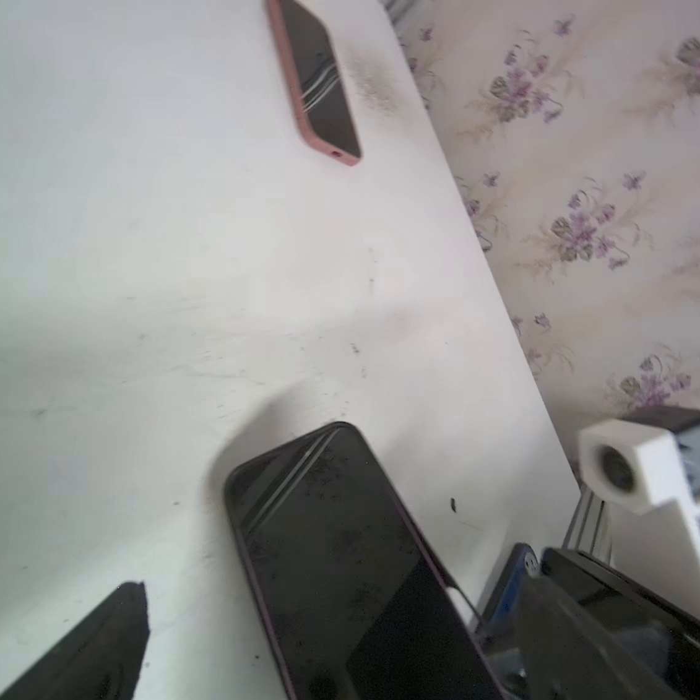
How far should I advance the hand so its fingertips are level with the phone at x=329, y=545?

The phone at x=329, y=545: 74 mm.

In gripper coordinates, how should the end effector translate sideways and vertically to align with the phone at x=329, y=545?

You'd move 4 mm to the left and 67 mm down.

